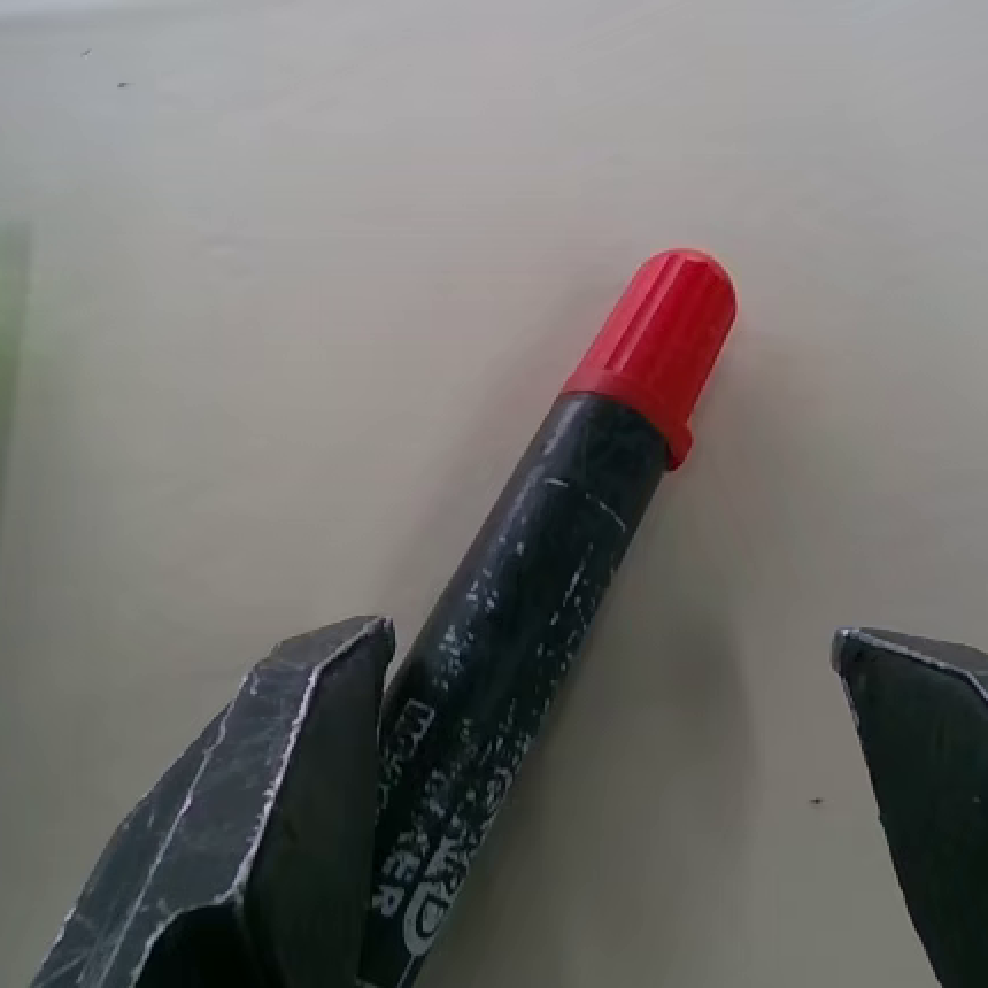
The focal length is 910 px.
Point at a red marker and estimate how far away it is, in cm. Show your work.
Position in the image: (534, 577)
Edge pixels: (446, 588), (574, 654)
Span in pixels = √((574 − 446)² + (654 − 588)²) = 144 px
True span ≈ 1.7 cm
Depth = focal length × true span / span in pixels = 910 × 1.7 / 144 = 10.7 cm
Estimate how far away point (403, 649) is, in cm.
11.8
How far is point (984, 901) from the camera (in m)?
0.072
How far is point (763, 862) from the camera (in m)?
0.106
